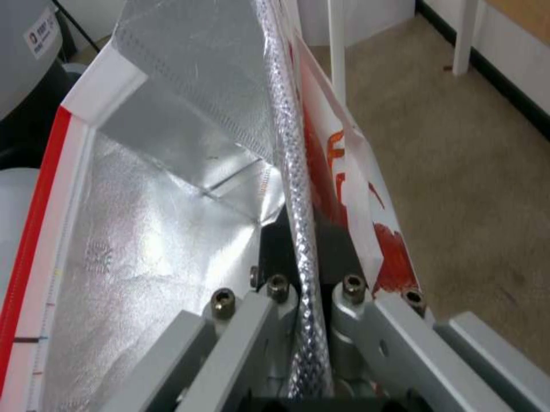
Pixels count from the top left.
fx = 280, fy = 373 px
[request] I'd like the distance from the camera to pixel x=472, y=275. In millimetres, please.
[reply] 758 millimetres
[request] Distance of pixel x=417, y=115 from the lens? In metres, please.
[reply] 1.093 metres
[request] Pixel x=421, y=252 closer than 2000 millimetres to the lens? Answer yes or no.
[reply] yes
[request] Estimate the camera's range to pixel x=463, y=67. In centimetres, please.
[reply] 111.9 centimetres
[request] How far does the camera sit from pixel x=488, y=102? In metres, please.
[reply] 1.017 metres
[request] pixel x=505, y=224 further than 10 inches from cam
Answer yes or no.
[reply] yes
